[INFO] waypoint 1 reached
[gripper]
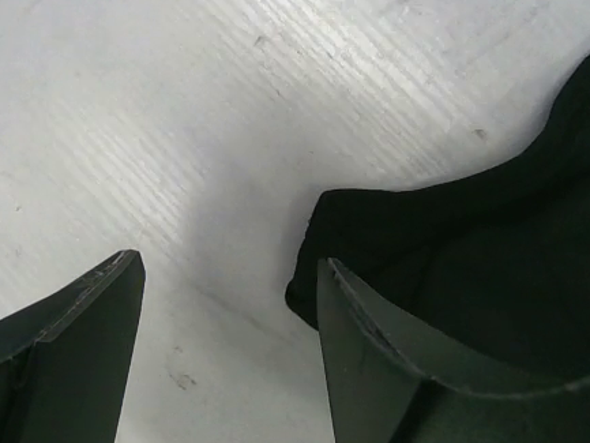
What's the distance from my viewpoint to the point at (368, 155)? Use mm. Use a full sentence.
From where the picture was taken, the point at (368, 155) is about 173 mm away.

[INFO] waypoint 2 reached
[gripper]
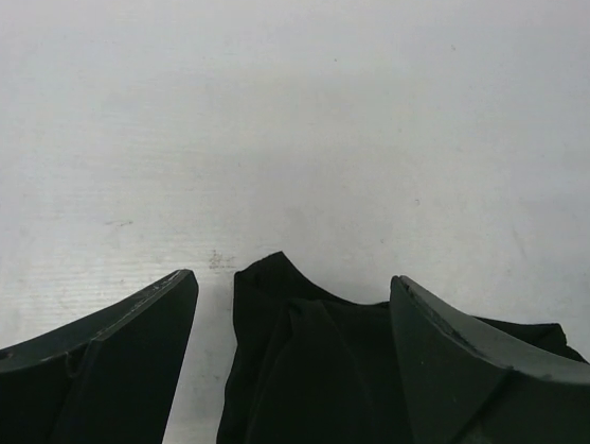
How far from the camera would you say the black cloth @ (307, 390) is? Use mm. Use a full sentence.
The black cloth @ (307, 390) is at a depth of 245 mm.

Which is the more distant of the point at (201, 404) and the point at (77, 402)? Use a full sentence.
Between the point at (201, 404) and the point at (77, 402), the more distant from the lens is the point at (201, 404).

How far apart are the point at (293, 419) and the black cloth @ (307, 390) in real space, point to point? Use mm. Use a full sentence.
A straight line from the point at (293, 419) to the black cloth @ (307, 390) would be 18 mm long.

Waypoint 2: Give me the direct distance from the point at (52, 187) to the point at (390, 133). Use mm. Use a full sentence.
The actual distance between the point at (52, 187) and the point at (390, 133) is close to 220 mm.

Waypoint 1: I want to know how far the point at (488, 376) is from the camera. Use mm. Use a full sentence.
Looking through the camera, the point at (488, 376) is about 72 mm away.

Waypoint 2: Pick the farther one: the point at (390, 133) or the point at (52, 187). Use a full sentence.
Comparing how far the point at (390, 133) and the point at (52, 187) are from the camera, the farther is the point at (390, 133).

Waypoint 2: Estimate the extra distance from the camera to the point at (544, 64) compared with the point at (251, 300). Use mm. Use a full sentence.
Relative to the point at (251, 300), the point at (544, 64) is further back by 88 mm.

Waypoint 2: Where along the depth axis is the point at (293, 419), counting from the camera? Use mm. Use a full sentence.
The camera is separated from the point at (293, 419) by 240 mm.

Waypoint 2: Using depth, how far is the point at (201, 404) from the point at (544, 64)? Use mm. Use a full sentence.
The estimated distance from the point at (544, 64) to the point at (201, 404) is 361 mm.

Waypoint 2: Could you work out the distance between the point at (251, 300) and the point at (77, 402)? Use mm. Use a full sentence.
Taking depth into account, the point at (251, 300) and the point at (77, 402) are 174 mm apart.

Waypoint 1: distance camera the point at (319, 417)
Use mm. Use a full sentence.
The estimated depth of the point at (319, 417) from the camera is 191 mm.

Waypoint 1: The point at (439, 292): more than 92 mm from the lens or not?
yes

